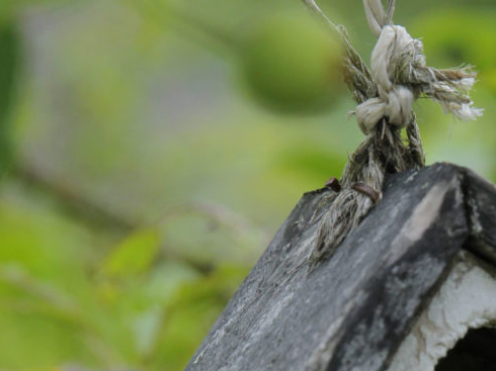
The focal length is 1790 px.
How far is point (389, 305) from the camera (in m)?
0.316
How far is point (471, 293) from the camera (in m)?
0.336
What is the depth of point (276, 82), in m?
0.404
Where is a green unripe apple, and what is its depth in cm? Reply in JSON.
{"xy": [291, 63], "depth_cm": 39.8}
